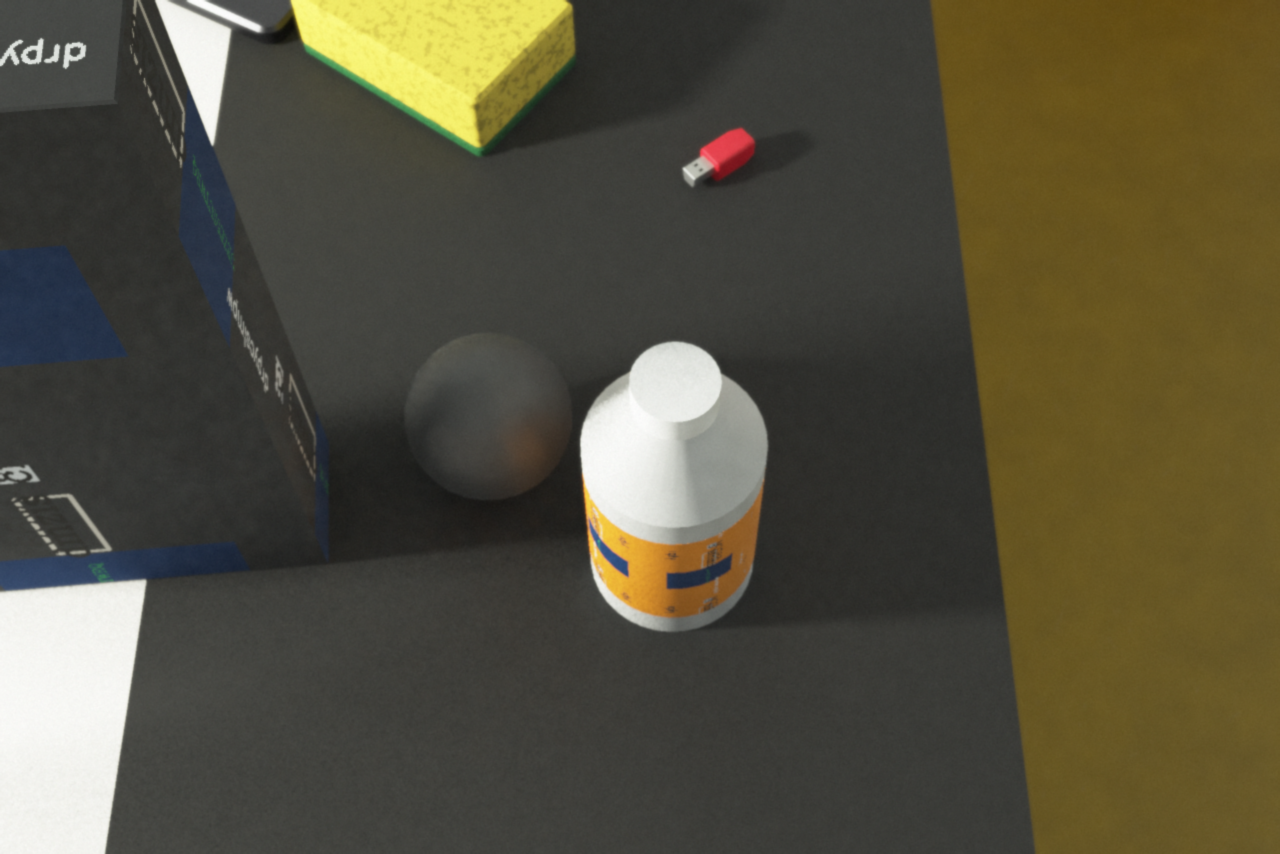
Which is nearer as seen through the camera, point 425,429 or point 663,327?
point 425,429

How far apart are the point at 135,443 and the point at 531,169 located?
0.260m

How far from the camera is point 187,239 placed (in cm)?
45.1

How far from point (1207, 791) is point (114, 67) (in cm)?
124.4

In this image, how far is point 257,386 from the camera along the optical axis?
1.740 feet

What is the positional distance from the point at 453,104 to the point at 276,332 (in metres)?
0.187

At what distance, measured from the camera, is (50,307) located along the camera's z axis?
1.527 ft

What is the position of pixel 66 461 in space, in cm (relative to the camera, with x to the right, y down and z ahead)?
(-19.7, 1.2, 54.7)

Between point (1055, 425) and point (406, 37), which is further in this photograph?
point (1055, 425)

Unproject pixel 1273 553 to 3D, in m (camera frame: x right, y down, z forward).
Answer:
(0.596, 0.119, 1.497)

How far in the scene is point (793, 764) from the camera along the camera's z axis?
1.968 feet

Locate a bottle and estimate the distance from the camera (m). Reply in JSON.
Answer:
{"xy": [673, 489], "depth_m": 0.533}

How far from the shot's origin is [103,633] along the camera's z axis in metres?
0.628

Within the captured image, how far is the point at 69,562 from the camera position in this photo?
61.8cm

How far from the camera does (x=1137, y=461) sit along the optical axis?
1.544 meters

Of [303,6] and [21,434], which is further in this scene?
[303,6]

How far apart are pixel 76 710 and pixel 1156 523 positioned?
1145mm

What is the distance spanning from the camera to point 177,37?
775mm
